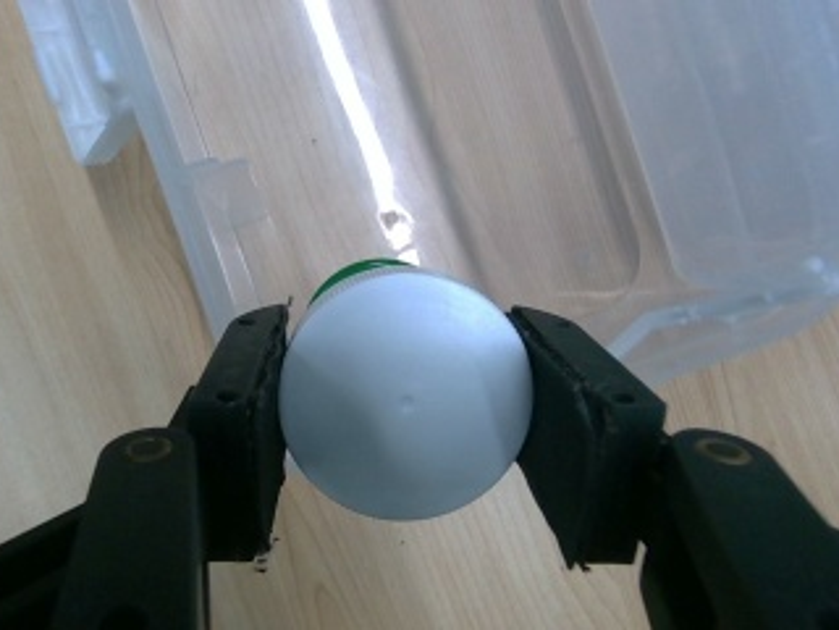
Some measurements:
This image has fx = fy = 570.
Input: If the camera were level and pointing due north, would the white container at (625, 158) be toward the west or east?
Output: east
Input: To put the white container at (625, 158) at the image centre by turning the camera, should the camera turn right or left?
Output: right
